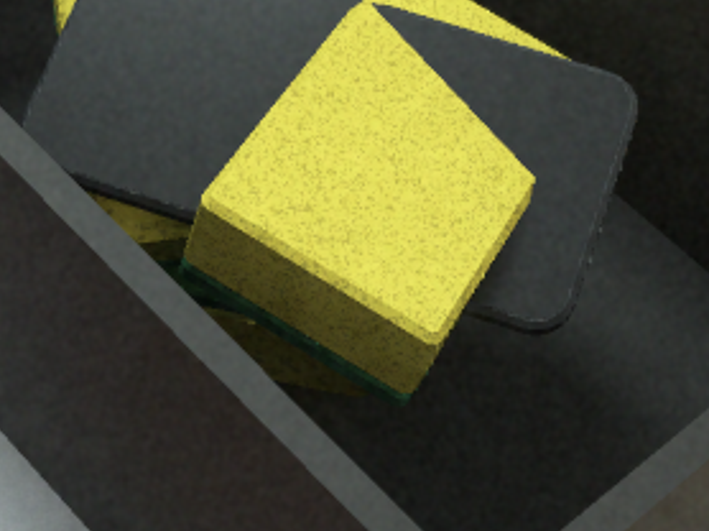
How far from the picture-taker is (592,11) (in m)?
0.530

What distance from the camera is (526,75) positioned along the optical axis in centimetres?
45.8

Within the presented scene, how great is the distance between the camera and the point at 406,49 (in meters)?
0.462

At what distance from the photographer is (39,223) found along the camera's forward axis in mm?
401

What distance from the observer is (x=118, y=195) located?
0.456 metres

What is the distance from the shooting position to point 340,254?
42.4cm

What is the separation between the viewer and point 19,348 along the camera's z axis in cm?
45.2

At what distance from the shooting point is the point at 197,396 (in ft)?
1.254

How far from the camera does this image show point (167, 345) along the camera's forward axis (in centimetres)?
38.1
